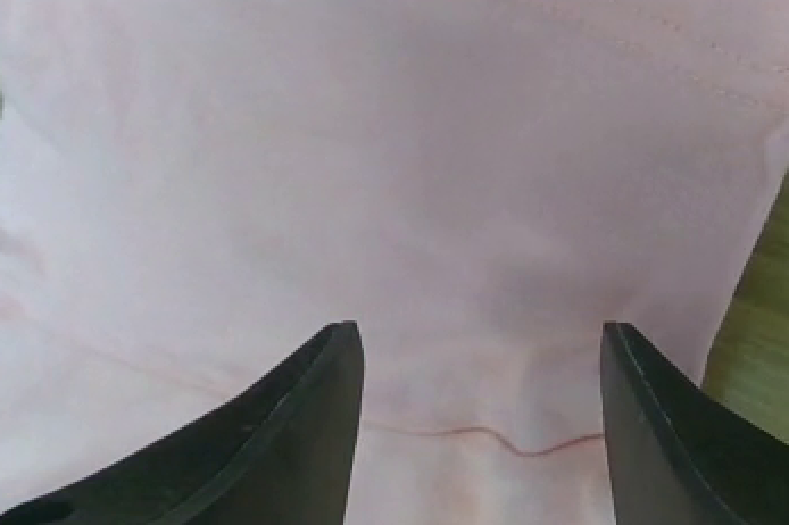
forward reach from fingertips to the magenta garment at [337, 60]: 0.074 meters.
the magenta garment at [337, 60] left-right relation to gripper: Left.
